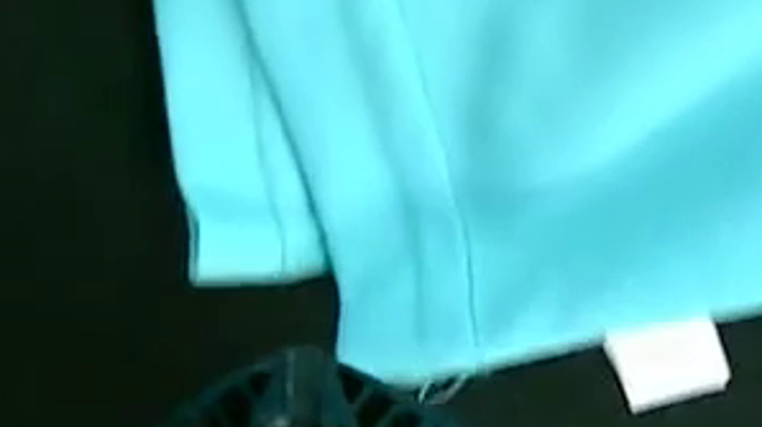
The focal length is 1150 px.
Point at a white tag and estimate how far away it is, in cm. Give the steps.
Pixel: (668, 361)
Opposite edges: (617, 377), (723, 347)
Size in pixels = √((723 - 617)² + (377 - 347)²) = 110 px
Real size ≈ 1.7 cm
Depth = focal length × real size / size in pixels = 1150 × 1.7 / 110 = 17.8 cm
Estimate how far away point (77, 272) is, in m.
0.19
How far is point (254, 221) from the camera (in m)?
0.17
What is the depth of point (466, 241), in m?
0.17
